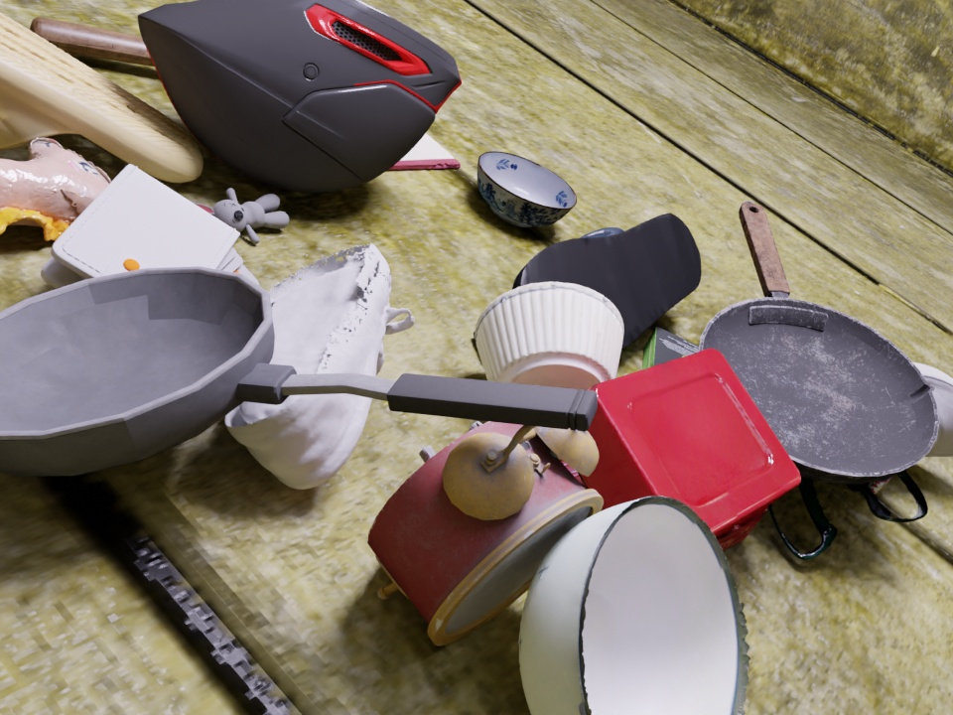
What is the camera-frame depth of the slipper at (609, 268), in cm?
85.7
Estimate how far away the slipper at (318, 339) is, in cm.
61.2
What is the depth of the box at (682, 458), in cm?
64.3
